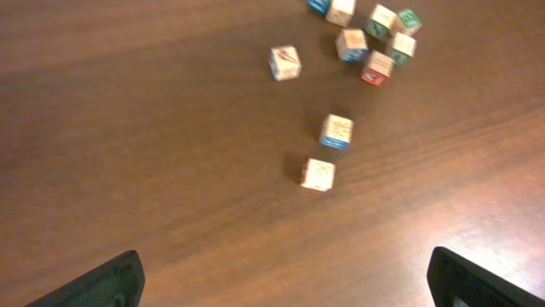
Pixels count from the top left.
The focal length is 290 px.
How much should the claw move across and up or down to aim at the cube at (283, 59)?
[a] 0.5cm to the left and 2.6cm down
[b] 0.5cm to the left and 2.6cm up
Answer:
[b] 0.5cm to the left and 2.6cm up
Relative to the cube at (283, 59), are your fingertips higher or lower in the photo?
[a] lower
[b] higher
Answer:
[a] lower
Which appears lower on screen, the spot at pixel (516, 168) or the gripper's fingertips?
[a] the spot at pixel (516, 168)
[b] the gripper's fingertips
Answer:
[b] the gripper's fingertips
